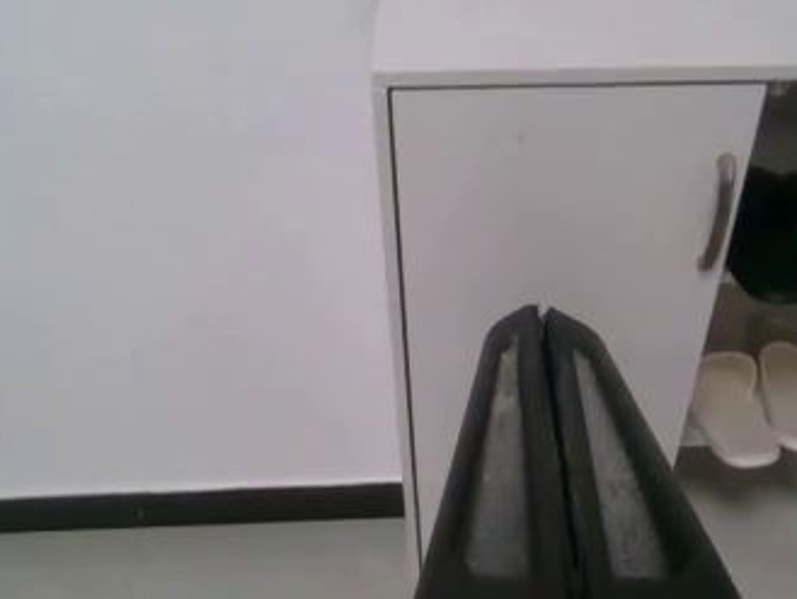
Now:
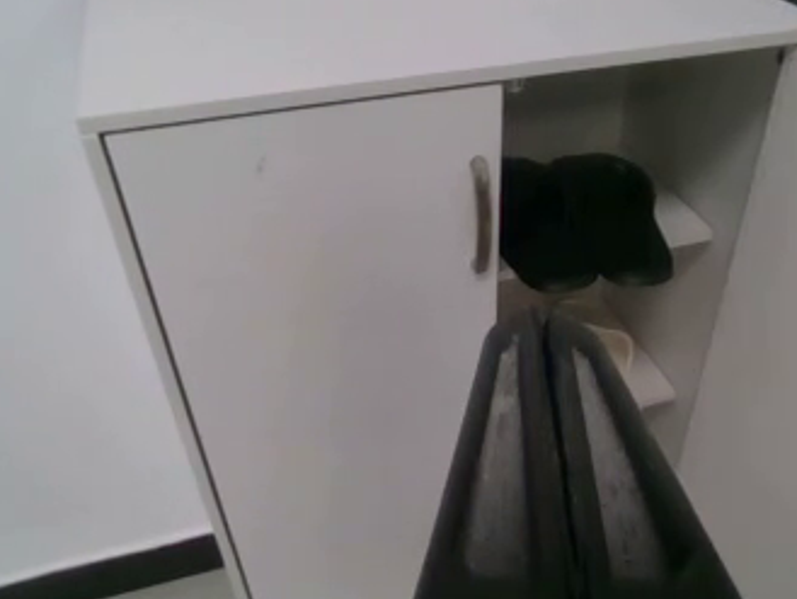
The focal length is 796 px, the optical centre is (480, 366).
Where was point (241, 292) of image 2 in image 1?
[478, 253]
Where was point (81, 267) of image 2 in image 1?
[323, 216]
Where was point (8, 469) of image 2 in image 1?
[226, 387]
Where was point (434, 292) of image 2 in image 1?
[657, 282]
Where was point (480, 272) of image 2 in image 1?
[705, 270]
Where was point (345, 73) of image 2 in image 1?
[616, 58]
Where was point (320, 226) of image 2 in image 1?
[564, 201]
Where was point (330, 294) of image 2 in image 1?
[558, 268]
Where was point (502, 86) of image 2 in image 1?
[766, 86]
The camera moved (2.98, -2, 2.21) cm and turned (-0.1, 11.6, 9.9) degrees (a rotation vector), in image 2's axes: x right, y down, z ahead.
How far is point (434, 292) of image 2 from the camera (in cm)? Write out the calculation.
Same point in image 1: (657, 282)
Lens distortion: small
Without the rotation = (657, 282) rotated by (0.1, -11.6, -9.9) degrees = (477, 268)
Disparity in x = 477 − 434 = 43 px
Pixels from centre = 477 − 480 = -3 px
Depth = (focal length × move right − pixels from centre × move ahead) ÷ disparity = (796 × 2.98 − (-3) × 2.21) ÷ 43 = (2372.08 − (-6.63)) ÷ 43 = 2378.71 ÷ 43 = 55.3 cm
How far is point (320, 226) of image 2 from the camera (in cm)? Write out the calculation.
Same point in image 1: (564, 201)
Lens distortion: small
Without the rotation = (564, 201) rotated by (0.1, -11.6, -9.9) degrees = (373, 201)
Disparity in x = 373 − 320 = 53 px
Pixels from centre = 373 − 480 = -107 px
Depth = (focal length × move right − pixels from centre × move ahead) ÷ disparity = (796 × 2.98 − (-107) × 2.21) ÷ 53 = (2372.08 − (-236.47)) ÷ 53 = 2608.55 ÷ 53 = 49.2 cm
